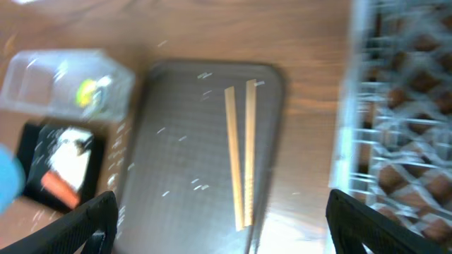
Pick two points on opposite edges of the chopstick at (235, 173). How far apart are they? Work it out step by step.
True size ≈ 24.1 cm
Edge pixels: (229, 87), (240, 230)
Size in pixels = √((240 - 229)² + (230 - 87)²) = 143 px
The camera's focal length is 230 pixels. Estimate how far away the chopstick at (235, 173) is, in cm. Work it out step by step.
Distance from the camera = focal length · true size / size in pixels = 230 · 24.1 / 143 = 38.8 cm
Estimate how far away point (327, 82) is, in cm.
35.5
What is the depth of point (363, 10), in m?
0.29
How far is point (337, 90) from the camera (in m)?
0.35
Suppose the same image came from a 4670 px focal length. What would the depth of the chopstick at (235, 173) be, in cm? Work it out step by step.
Distance from the camera = focal length · true size / size in pixels = 4670 · 24.1 / 143 = 787.0 cm
